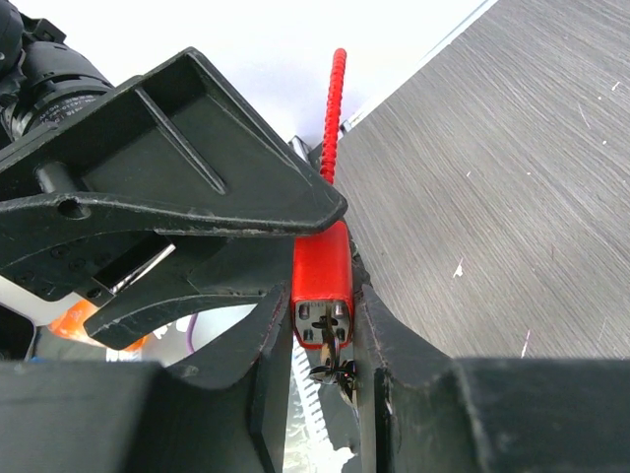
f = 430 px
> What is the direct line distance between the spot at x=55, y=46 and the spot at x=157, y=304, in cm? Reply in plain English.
Roughly 15.3 cm.
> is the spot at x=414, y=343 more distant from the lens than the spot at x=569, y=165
no
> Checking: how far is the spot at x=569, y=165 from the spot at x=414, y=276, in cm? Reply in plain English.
Straight line: 19.6 cm.
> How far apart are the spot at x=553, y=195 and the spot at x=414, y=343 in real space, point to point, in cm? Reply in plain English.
My estimate is 39.6 cm.
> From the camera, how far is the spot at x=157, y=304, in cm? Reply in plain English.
17.6 cm.
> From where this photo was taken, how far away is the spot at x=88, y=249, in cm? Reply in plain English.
I'd estimate 16.7 cm.
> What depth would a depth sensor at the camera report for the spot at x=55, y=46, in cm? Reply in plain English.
22.6 cm, roughly.
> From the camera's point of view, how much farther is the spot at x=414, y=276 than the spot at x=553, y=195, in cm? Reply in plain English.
Just about 6.9 cm.
